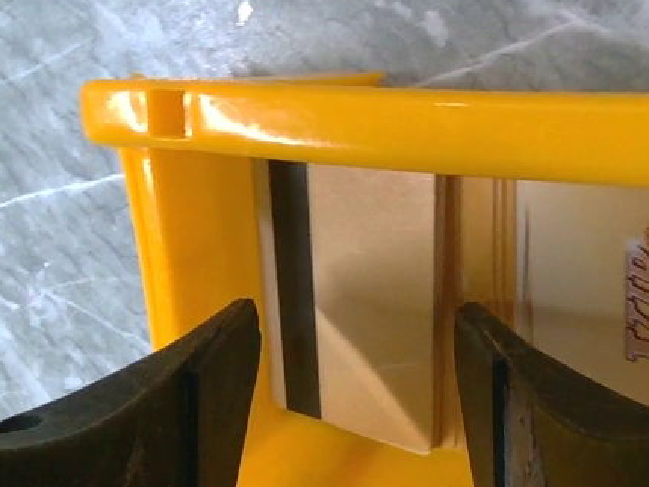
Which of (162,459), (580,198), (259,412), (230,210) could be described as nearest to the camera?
(162,459)

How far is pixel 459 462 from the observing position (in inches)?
6.37

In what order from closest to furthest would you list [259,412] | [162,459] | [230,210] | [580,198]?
1. [162,459]
2. [580,198]
3. [230,210]
4. [259,412]

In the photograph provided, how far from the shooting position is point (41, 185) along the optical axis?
0.218 m

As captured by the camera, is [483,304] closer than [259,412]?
Yes

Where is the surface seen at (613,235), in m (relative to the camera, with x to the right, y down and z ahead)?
(0.064, -0.002, 0.126)

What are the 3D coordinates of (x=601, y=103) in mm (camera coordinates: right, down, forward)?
(35, -18, 71)

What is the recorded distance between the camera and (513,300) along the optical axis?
14.3 cm

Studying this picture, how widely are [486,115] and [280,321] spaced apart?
10.4 cm

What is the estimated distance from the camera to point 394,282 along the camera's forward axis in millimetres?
148

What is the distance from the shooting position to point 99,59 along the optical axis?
190 millimetres

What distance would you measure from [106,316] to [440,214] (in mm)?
140

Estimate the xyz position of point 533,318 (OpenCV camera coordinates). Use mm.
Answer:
(51, 18, 141)

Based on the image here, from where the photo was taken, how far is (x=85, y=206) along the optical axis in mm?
212

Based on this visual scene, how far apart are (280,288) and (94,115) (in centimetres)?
6.9

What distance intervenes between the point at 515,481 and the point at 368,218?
0.275 ft

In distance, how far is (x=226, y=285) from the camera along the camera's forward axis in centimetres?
15.4

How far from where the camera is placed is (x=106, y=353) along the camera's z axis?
230 mm

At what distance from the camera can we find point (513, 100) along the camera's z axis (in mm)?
77

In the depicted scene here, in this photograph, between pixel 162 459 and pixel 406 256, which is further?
pixel 406 256

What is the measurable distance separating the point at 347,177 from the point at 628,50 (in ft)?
0.230

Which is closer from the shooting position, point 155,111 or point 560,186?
point 155,111

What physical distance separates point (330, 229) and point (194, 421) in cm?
7.2
